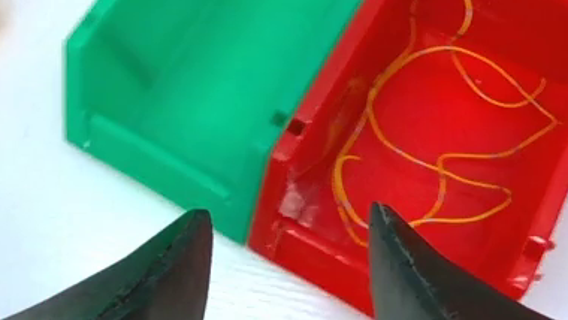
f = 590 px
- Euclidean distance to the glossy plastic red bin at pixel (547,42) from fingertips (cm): 21.2
